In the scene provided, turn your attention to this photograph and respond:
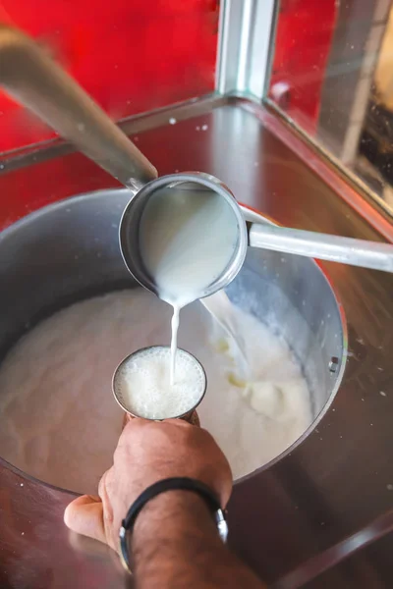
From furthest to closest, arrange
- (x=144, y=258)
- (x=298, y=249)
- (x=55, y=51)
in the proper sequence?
(x=55, y=51) > (x=144, y=258) > (x=298, y=249)

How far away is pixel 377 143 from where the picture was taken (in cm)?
89

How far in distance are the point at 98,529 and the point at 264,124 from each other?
0.72m

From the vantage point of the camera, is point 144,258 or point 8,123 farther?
point 8,123

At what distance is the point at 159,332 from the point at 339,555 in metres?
0.49

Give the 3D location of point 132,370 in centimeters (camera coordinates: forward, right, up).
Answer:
(64, -7, -8)

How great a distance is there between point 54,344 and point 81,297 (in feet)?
0.32

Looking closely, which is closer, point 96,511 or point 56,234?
point 96,511

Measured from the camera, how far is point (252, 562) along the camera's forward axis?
528 millimetres

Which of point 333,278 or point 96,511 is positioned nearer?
point 96,511

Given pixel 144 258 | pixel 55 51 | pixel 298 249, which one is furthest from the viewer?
pixel 55 51

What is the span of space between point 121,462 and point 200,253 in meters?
0.25

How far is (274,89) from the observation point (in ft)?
3.31

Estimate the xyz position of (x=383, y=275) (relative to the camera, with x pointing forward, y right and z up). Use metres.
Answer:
(0.78, 0.25, 0.03)

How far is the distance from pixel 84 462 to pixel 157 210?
1.17 feet

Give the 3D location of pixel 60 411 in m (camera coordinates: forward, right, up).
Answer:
(0.84, -0.19, -0.17)

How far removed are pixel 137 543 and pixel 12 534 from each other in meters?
0.15

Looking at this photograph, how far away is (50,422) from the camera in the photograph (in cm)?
82

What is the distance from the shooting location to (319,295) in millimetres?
799

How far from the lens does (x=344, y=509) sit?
574 mm

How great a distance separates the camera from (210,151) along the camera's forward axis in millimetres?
957

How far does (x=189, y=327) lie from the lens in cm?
96

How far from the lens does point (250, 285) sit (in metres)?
0.93
